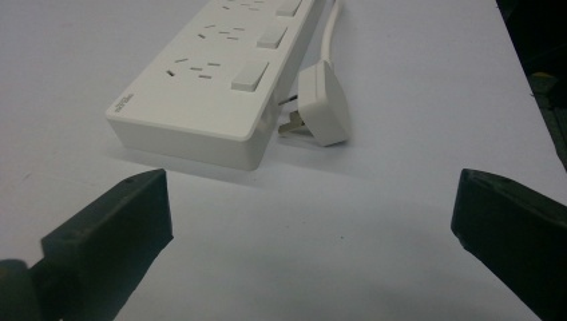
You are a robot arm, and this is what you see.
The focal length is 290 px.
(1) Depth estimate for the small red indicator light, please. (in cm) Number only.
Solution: not in view
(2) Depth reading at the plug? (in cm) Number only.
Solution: 14
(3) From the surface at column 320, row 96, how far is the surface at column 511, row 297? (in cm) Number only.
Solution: 11
